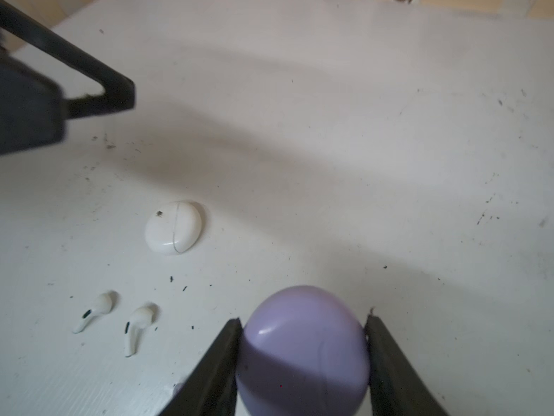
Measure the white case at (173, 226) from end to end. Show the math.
Real span ≈ 4.7 cm
Endpoints: (171, 202), (176, 254)
Span in pixels = √((176 - 171)² + (254 - 202)²) = 52 px
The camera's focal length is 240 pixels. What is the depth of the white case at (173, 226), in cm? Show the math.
Depth = focal length · real span / span in pixels = 240 · 4.7 / 52 = 21.7 cm
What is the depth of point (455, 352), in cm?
17.6
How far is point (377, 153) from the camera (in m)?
0.269
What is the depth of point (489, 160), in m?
0.256
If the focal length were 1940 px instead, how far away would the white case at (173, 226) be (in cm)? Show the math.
Depth = focal length · real span / span in pixels = 1940 · 4.7 / 52 = 175.3 cm
